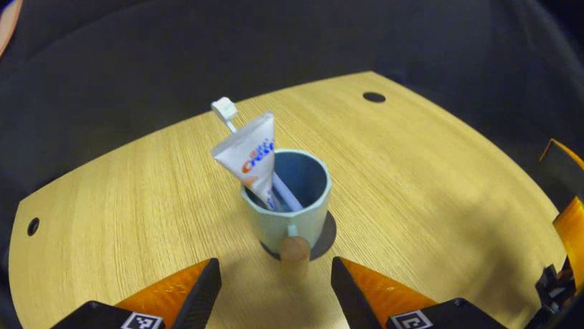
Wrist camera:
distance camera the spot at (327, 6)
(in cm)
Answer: The spot at (327, 6) is at a depth of 35.8 centimeters.
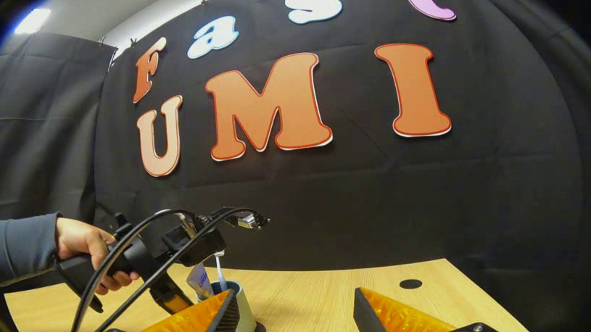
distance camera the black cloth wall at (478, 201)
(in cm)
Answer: The black cloth wall at (478, 201) is at a depth of 43.2 centimeters.
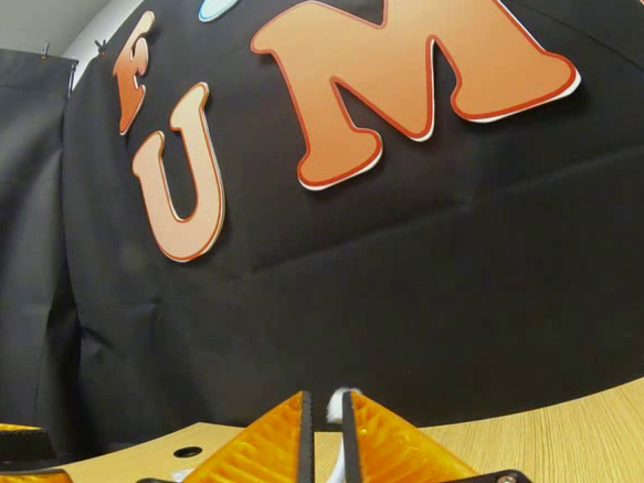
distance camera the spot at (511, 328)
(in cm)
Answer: The spot at (511, 328) is at a depth of 32.3 centimeters.
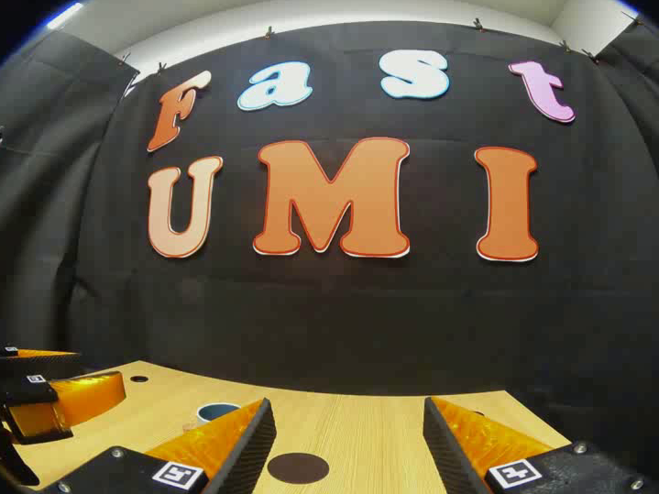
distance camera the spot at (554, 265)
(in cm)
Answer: The spot at (554, 265) is at a depth of 50.6 centimeters.
